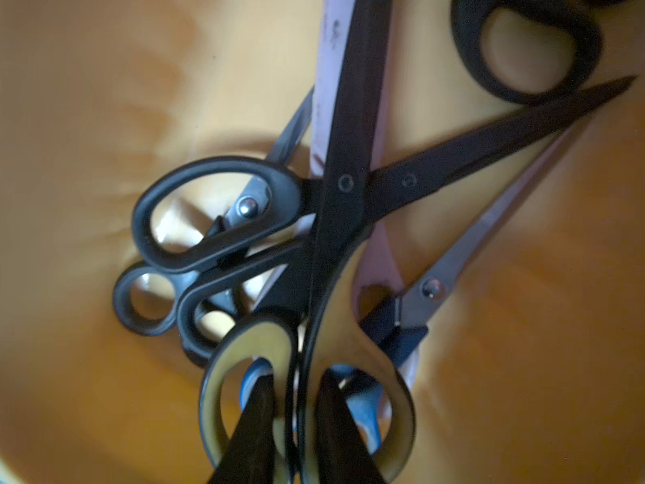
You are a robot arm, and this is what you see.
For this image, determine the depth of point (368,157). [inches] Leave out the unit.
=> 3.5
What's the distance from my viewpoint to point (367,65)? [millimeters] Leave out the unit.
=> 85
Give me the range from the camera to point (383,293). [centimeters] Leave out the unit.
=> 11.7
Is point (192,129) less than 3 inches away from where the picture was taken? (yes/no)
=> No.
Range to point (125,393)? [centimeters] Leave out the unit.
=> 10.5
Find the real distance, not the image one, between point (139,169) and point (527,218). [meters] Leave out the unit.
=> 0.149
